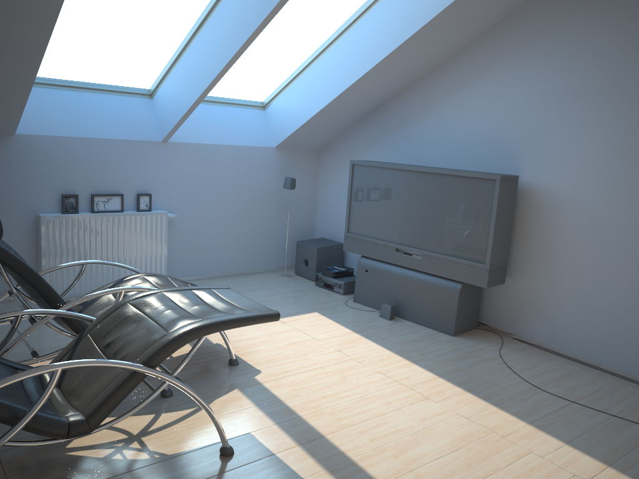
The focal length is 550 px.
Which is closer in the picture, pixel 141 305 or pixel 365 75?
pixel 141 305

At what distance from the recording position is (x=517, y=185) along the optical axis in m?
4.71

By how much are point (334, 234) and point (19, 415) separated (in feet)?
15.9

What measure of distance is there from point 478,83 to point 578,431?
3117 mm

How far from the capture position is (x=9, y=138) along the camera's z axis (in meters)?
4.78

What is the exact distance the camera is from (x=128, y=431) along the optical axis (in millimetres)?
3025

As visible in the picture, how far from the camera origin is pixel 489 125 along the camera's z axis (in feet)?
16.4

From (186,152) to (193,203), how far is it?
1.81 ft

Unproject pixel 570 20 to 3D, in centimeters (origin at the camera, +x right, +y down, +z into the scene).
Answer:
(199, -174, 438)

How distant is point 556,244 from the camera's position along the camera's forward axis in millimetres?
4580

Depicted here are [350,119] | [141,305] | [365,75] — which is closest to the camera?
[141,305]

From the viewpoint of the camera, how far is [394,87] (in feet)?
18.6

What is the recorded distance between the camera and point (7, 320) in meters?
3.70

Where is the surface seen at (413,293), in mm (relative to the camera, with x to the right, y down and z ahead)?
(879, 505, 5179)

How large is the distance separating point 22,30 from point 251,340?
272 cm

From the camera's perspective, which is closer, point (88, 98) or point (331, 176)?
point (88, 98)

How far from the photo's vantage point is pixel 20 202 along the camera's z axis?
4.93 m

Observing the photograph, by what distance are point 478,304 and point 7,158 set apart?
439 cm

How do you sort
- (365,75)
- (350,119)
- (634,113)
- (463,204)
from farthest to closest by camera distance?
(350,119) > (365,75) > (463,204) > (634,113)

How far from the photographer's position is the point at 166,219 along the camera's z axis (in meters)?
5.68

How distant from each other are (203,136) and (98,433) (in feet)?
12.0

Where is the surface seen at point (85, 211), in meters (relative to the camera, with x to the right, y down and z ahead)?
(-2.24, -0.27, 5.29)
